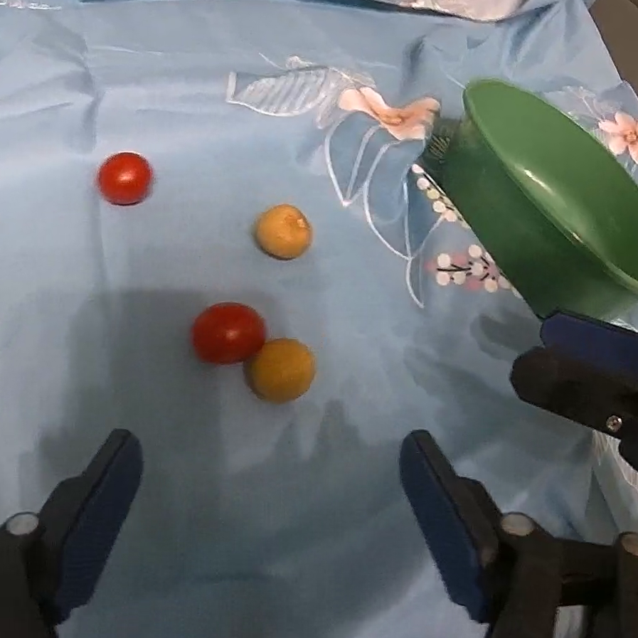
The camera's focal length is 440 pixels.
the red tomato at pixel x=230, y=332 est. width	29 mm
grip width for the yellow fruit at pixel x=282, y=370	27 mm
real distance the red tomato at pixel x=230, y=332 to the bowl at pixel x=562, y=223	171 mm
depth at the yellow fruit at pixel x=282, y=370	165 mm
